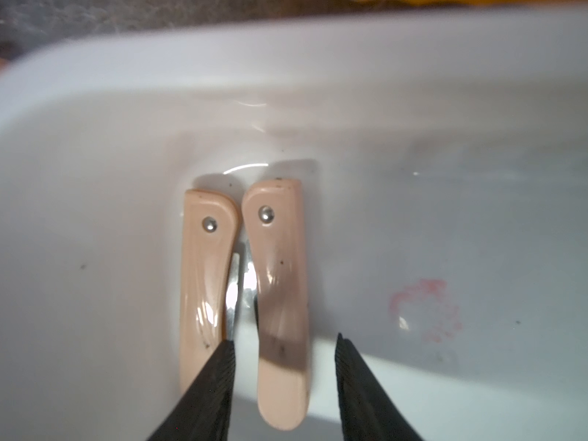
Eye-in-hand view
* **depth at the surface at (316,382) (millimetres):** 112
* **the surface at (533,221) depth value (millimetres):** 83
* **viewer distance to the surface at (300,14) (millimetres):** 79
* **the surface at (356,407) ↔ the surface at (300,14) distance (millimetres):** 113
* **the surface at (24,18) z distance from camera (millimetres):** 92
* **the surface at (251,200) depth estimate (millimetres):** 85
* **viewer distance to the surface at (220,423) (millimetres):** 80
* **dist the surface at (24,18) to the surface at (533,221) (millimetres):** 201
